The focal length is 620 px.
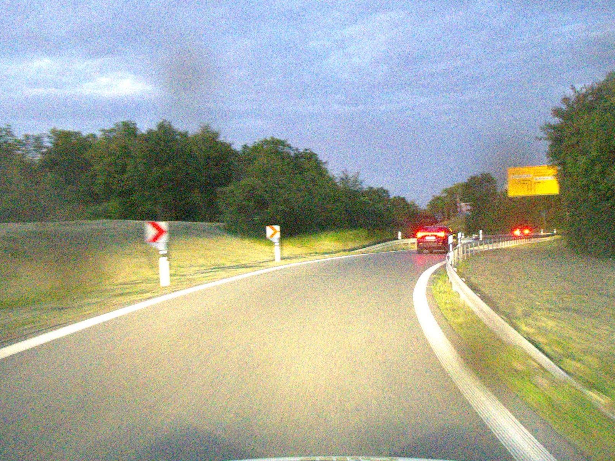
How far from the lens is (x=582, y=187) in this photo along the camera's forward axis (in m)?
39.1

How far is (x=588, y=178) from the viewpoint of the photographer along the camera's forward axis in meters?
37.4

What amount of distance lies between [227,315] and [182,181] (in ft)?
95.7

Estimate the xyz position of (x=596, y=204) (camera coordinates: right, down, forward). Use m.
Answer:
(18.24, -1.54, 38.89)

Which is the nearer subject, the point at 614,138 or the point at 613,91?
the point at 614,138

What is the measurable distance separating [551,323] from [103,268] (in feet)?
41.5

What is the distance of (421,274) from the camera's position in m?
22.2

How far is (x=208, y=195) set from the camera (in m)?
47.0

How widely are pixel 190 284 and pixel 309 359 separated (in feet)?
32.6

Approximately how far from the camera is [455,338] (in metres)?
9.13

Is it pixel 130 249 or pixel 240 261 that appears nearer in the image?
pixel 130 249

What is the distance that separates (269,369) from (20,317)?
240 inches

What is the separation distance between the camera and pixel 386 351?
8025 millimetres

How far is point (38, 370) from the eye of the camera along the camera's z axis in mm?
6772

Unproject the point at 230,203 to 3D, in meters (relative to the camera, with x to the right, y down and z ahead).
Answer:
(-4.52, -1.54, 36.70)

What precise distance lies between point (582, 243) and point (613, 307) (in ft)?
96.7

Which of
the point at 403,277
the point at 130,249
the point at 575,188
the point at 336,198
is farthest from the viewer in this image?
the point at 336,198

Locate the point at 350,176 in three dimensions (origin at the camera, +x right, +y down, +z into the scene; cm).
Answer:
(471, -556, 6744)

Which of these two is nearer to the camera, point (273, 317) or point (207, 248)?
point (273, 317)

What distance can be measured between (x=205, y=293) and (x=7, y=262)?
4542 mm

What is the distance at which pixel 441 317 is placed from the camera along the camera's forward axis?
446 inches

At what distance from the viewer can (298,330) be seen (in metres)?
9.72

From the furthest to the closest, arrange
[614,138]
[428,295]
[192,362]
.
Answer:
1. [614,138]
2. [428,295]
3. [192,362]
